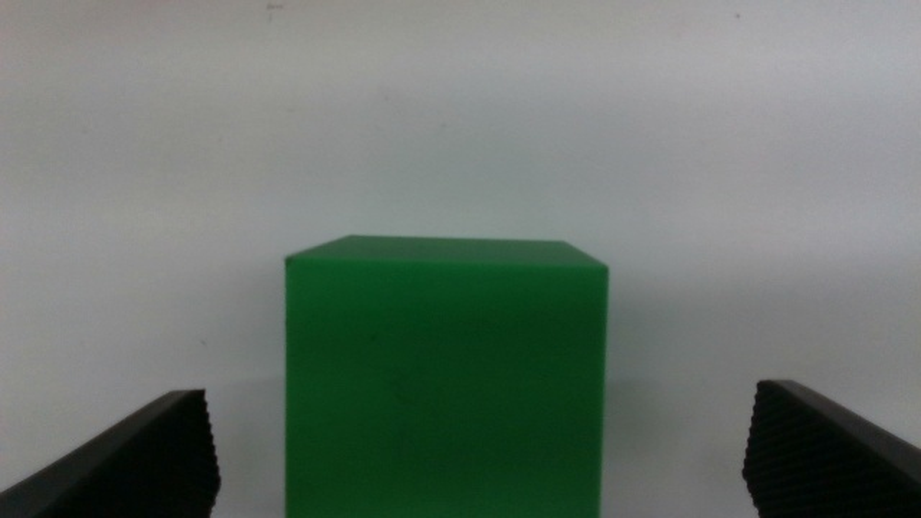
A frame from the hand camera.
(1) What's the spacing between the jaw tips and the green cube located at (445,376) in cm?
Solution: 1.7cm
